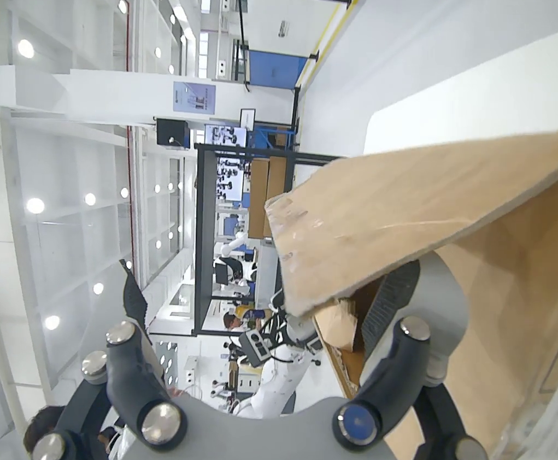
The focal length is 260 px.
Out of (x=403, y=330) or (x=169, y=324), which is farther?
(x=169, y=324)

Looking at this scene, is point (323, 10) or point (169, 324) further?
point (169, 324)

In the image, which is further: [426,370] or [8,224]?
[8,224]

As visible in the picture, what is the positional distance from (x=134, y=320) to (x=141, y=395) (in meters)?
0.03

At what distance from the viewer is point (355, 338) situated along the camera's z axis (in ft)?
1.07

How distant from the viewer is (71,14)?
127.77 inches

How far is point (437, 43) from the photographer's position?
4.136ft

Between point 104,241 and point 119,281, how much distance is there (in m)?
5.39

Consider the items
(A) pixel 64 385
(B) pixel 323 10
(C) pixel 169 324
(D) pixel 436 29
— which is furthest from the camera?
(C) pixel 169 324

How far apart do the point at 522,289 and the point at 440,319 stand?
6.3 cm

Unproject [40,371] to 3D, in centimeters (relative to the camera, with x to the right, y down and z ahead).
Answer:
(-310.8, 184.7, 310.8)

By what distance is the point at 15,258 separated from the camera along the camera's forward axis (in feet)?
9.14

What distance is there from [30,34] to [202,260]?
4.01 meters

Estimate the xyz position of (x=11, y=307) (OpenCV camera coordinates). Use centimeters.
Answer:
(-322.6, 94.6, 286.7)

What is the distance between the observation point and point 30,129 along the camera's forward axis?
10.079 ft

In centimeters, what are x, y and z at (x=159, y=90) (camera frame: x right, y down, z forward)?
(-154.8, -173.5, 324.5)

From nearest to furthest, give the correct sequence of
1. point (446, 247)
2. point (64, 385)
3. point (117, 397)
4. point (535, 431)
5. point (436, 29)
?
point (117, 397) → point (535, 431) → point (446, 247) → point (436, 29) → point (64, 385)

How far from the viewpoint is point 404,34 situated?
1552mm

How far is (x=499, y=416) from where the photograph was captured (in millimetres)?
111

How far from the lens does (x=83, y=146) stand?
3.94m

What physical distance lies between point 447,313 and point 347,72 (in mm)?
2809

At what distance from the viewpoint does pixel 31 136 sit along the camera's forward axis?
310.9 centimetres
